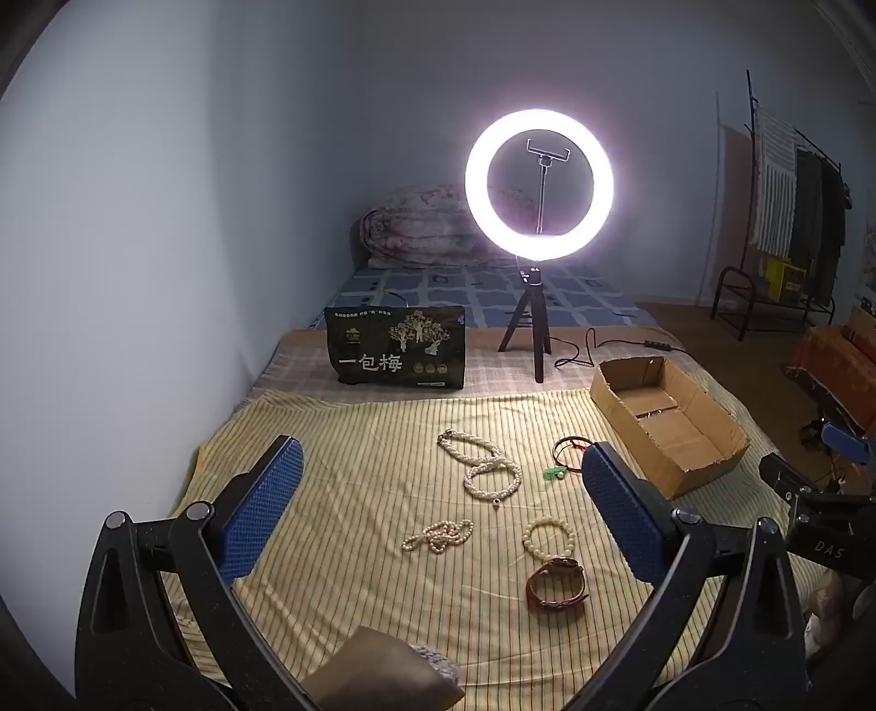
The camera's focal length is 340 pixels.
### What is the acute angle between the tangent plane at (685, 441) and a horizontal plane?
About 5°.

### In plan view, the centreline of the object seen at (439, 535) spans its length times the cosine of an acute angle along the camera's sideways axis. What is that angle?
About 25°.

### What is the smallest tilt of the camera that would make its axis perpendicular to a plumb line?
About 31°.

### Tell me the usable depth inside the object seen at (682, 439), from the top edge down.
About 5.7 cm.

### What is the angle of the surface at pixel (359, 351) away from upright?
About 12°.

